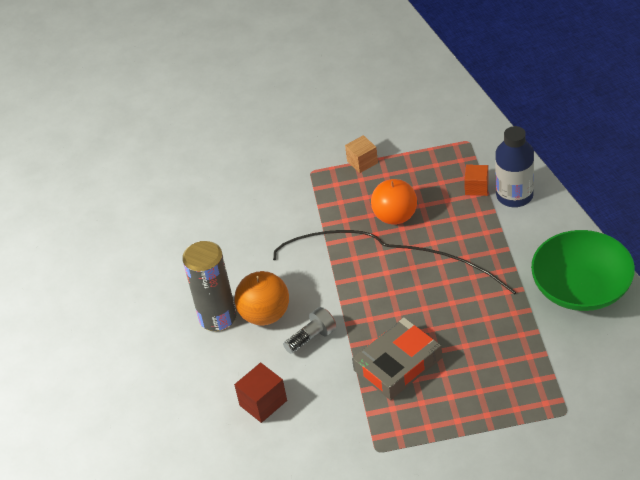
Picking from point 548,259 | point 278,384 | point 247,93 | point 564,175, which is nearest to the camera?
point 278,384

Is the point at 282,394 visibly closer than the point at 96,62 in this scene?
Yes

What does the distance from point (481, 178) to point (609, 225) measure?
1.041 m

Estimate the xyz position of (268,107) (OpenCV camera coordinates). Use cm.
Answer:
(-8.2, -21.1, 216.1)

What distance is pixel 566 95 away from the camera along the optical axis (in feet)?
10.541

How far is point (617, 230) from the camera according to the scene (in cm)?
290.9

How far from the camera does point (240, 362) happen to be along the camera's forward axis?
1819mm

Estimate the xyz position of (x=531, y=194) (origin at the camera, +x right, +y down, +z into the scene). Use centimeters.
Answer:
(30.5, -6.6, 195.5)

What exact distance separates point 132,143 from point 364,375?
0.607 metres

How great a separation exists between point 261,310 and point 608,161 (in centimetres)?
146.2

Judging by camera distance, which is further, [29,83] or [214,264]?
[29,83]

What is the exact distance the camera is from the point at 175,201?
203.9 centimetres

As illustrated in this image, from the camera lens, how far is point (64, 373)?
1.838 meters

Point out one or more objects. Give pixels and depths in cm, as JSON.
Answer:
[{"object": "block", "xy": [260, 392], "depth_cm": 172.3}]

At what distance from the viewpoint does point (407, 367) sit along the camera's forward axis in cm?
174.8

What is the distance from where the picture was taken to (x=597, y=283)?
1.841 metres

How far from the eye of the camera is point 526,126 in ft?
10.353

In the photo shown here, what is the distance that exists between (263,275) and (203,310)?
3.68 inches
